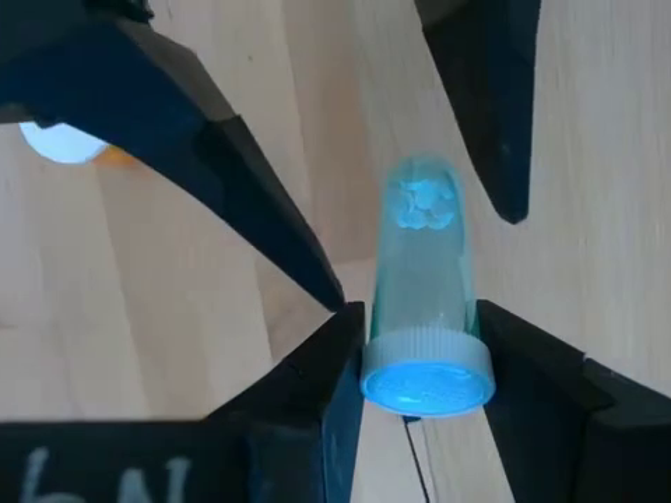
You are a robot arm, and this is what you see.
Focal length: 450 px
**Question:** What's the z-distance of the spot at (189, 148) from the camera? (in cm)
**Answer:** 8.9 cm

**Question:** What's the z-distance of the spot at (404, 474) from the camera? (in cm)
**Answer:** 33.7 cm

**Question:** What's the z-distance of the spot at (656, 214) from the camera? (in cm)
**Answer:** 16.9 cm

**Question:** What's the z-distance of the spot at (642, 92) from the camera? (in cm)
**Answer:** 16.5 cm

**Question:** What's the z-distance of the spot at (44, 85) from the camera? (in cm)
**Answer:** 7.9 cm

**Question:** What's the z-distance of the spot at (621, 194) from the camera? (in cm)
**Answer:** 16.9 cm

